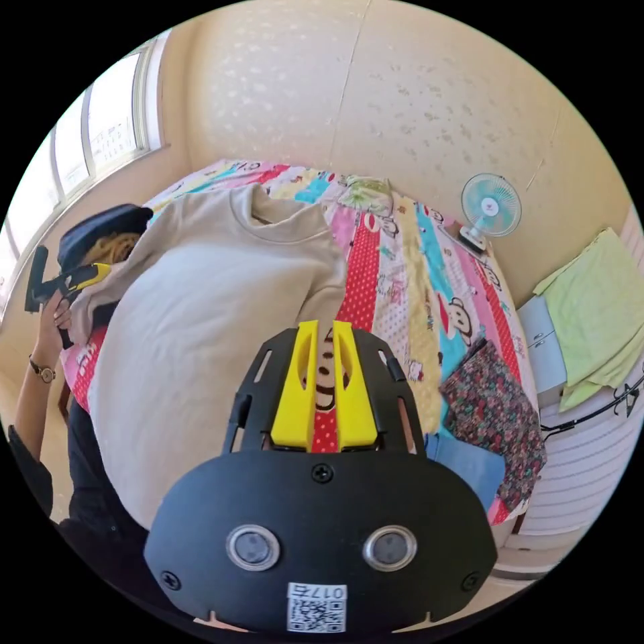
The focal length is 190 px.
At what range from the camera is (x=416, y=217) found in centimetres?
93.1

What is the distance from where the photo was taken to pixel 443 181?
87.1 cm

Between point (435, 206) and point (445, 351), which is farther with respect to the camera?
point (435, 206)

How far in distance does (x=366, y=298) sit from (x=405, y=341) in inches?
6.47

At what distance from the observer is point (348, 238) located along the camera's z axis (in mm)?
698

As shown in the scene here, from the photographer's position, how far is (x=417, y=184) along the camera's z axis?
3.175ft

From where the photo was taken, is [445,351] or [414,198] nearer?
[445,351]

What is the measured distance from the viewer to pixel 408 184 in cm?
99.3

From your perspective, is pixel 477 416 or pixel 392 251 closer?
pixel 477 416

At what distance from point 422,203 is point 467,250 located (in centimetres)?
50.4

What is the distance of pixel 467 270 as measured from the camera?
74.2 centimetres

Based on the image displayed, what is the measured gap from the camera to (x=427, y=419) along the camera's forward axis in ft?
1.26

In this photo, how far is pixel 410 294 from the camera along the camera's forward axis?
57.4 cm

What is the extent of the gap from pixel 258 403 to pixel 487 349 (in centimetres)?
71.5

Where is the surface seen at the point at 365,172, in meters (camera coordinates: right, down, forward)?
(0.304, -1.095, 1.018)

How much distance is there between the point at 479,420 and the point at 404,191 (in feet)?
4.62

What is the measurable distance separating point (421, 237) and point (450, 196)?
2.003 feet

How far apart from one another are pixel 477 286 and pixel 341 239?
2.208 ft

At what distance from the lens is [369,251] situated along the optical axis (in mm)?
660

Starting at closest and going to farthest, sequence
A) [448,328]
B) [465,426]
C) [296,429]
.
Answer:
[296,429] → [465,426] → [448,328]

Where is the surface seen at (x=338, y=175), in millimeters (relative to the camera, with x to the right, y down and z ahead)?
(118, -1077, 1054)

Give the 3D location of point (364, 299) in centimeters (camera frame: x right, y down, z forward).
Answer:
(12.5, -8.7, 53.4)

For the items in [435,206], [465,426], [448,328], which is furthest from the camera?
[435,206]
